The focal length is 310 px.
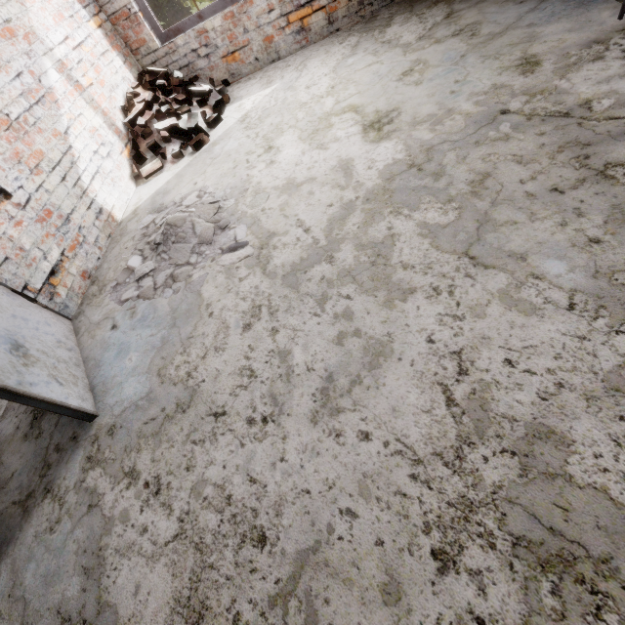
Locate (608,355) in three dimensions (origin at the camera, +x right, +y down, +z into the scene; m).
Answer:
(1.14, 0.17, 1.20)

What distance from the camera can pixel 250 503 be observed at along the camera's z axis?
1.39 meters

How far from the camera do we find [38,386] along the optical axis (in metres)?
1.80

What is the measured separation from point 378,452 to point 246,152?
3082 mm

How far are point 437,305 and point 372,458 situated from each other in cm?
79

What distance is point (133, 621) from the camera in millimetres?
1311

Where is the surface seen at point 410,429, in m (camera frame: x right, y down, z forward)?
(0.41, 0.49, 1.32)

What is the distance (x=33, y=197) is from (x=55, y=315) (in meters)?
1.03

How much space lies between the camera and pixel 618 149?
1.66m

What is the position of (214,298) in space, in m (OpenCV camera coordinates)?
(-0.69, -0.10, 2.20)

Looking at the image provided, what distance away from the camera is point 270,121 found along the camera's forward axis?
340cm

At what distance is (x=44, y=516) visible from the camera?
1752 millimetres

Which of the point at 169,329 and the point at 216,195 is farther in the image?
the point at 216,195

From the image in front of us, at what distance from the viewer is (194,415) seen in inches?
68.6

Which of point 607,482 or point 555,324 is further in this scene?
point 555,324

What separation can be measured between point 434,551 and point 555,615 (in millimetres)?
341

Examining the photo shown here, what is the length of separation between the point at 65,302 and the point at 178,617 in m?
2.54

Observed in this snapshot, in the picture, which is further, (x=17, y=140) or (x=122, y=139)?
(x=122, y=139)

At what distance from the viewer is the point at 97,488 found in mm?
1722

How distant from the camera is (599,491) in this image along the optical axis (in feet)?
3.34

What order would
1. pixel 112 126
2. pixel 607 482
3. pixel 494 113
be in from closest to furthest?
pixel 607 482 → pixel 494 113 → pixel 112 126

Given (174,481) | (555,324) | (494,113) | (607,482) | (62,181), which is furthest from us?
(62,181)

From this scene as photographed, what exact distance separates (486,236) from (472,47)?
2216 mm
